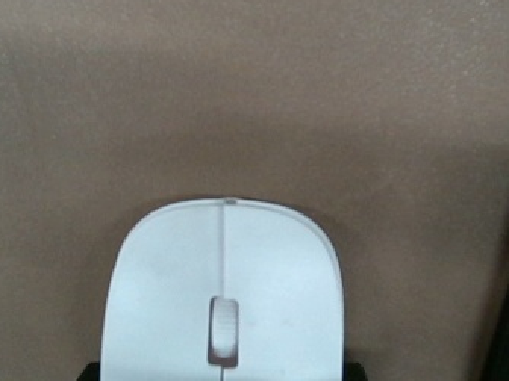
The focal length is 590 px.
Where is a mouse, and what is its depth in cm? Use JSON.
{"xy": [223, 331], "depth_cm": 13.5}
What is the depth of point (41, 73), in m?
0.138
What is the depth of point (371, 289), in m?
0.149
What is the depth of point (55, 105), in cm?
13.9
